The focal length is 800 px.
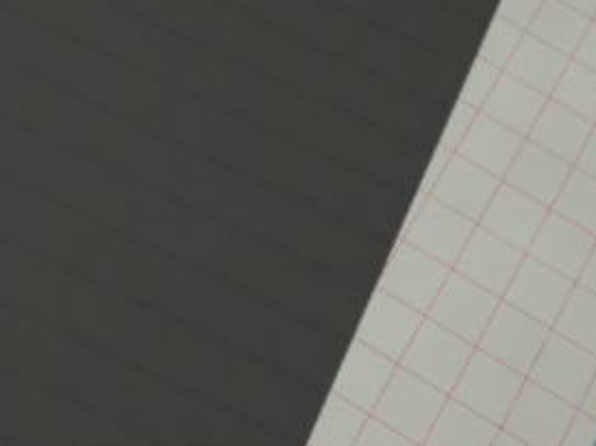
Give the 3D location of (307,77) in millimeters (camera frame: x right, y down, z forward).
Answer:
(4, -65, 370)

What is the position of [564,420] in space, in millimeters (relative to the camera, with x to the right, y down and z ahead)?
(110, 82, 336)

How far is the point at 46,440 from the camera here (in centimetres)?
29.9

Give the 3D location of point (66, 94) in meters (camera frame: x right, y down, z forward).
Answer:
(-0.101, -0.056, 0.348)

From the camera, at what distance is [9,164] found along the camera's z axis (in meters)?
0.334

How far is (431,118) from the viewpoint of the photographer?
372mm

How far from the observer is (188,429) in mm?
309

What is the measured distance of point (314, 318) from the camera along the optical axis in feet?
1.092

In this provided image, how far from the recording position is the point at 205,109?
356 mm

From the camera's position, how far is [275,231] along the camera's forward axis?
1.124 feet

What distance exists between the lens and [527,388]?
338 mm

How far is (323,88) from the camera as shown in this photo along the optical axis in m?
0.369
